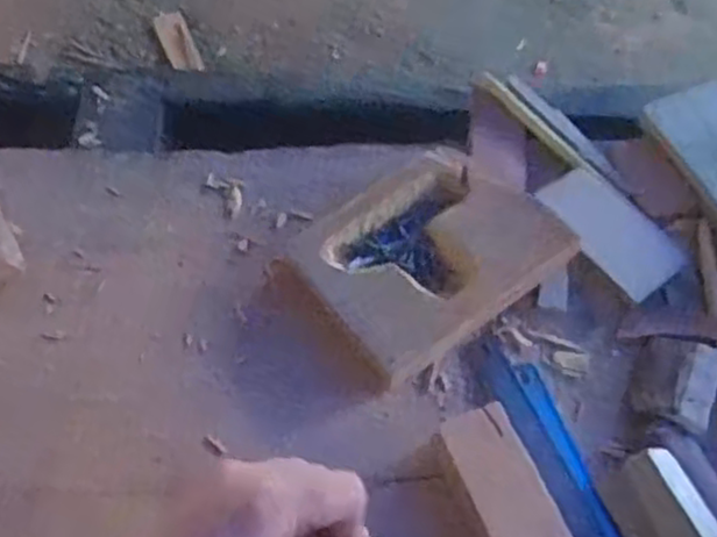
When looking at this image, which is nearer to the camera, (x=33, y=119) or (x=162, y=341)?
(x=162, y=341)

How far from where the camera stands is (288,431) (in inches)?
18.07

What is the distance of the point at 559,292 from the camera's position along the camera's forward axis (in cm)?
50.3

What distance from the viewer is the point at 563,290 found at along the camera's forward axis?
504mm

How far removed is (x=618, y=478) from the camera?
1.451 ft

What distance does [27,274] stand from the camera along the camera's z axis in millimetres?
491

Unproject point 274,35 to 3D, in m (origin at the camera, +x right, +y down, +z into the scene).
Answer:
(-0.161, -0.444, 1.583)

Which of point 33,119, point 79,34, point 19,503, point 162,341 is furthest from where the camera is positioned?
point 79,34

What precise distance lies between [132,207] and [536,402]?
0.272 meters

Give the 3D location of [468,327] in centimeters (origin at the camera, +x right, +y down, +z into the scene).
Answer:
(6.4, 3.4, 49.0)

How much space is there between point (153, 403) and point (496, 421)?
18.9cm

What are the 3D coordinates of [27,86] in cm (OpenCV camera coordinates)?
(-23.5, -12.9, 58.6)

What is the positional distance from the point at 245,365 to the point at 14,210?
17.8 centimetres

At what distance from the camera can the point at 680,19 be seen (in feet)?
5.281

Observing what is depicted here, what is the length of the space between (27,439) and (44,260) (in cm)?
10.9

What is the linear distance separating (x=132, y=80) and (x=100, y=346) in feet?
0.706

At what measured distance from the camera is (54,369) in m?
0.469

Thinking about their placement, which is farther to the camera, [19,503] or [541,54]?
[541,54]

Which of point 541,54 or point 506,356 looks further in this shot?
point 541,54

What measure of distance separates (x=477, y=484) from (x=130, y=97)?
0.359m

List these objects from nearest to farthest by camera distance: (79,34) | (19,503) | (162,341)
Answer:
(19,503), (162,341), (79,34)

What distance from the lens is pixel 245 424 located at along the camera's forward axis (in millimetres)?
462

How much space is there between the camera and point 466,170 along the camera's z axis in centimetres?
52.1
